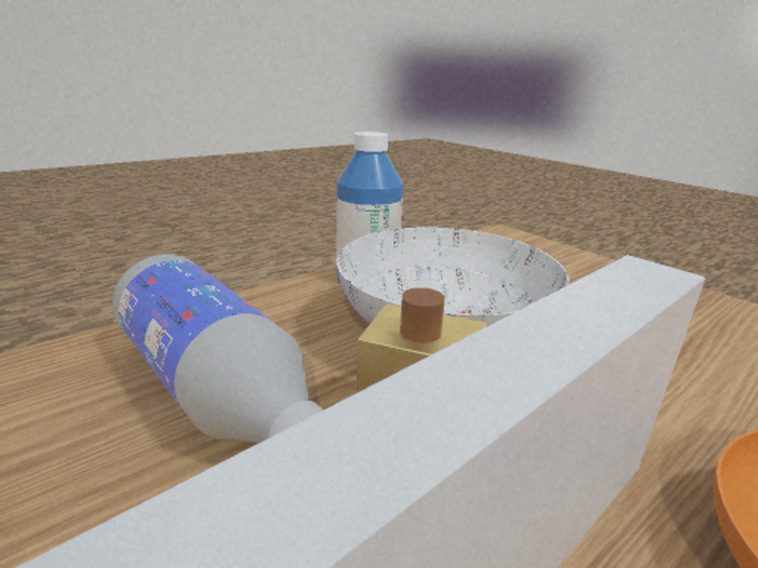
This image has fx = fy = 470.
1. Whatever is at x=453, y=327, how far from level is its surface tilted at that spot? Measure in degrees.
0
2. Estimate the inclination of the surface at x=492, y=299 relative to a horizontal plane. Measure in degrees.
39
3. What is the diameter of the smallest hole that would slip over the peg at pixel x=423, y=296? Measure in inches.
1
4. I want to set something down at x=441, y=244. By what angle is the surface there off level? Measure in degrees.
70
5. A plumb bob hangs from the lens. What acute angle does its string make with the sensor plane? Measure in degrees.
24
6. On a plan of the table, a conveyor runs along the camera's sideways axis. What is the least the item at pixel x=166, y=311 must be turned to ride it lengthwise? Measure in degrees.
48
